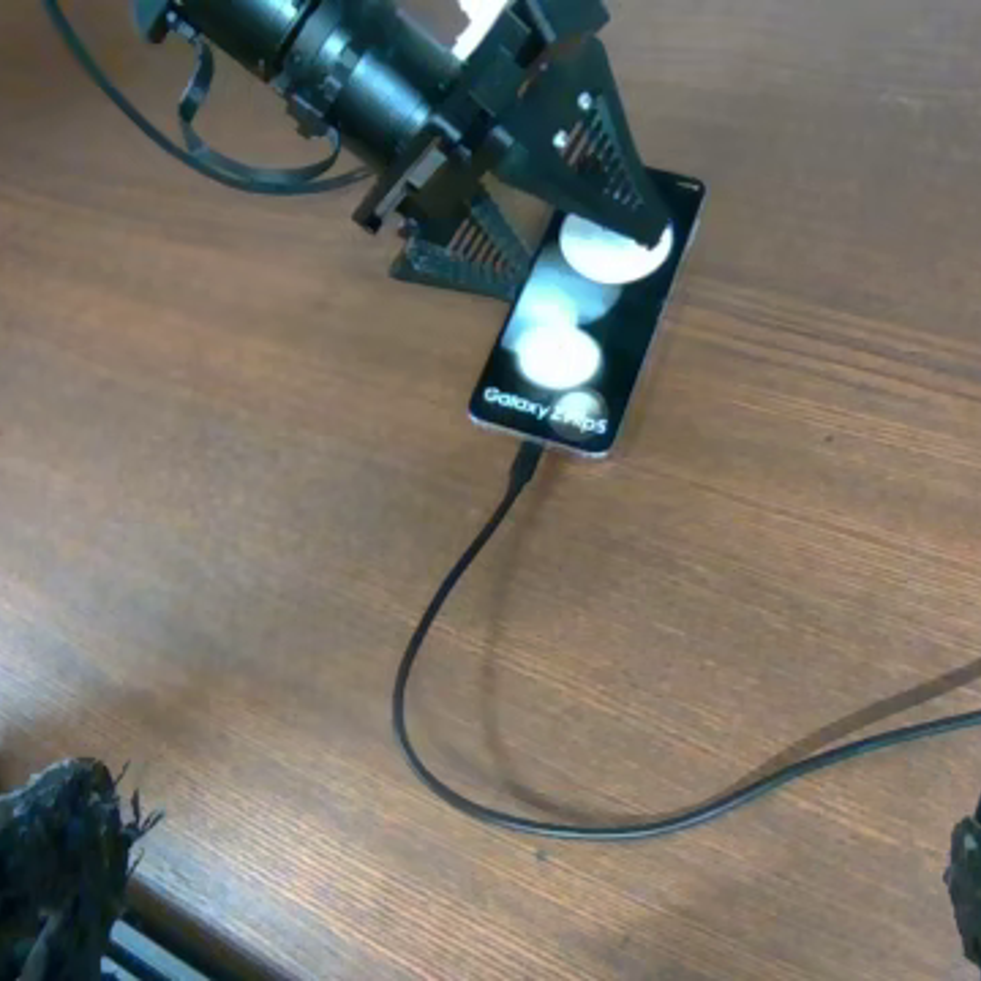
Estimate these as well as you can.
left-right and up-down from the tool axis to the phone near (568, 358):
Right 1 centimetre, then down 5 centimetres.
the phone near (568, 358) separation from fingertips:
34 centimetres.
